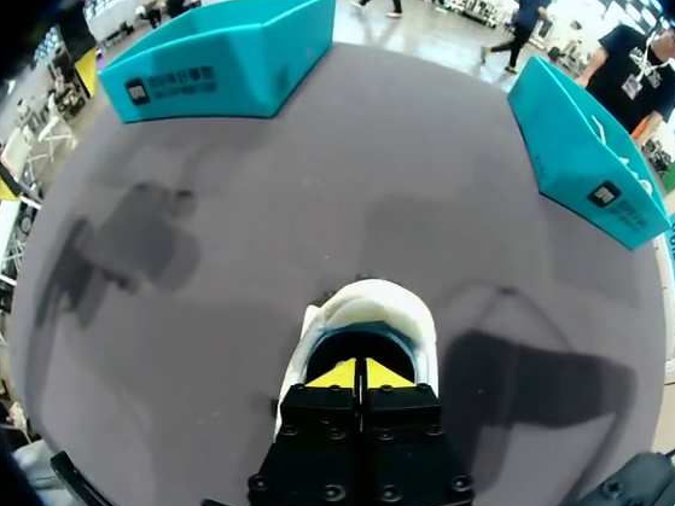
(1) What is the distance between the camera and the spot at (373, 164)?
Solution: Estimated at 281 mm.
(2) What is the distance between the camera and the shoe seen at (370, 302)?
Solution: Estimated at 110 mm.
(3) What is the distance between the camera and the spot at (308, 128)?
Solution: Estimated at 301 mm.
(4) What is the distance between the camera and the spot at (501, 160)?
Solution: Estimated at 308 mm.
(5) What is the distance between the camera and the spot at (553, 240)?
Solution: Estimated at 260 mm.
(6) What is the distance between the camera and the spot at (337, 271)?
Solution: Estimated at 231 mm.
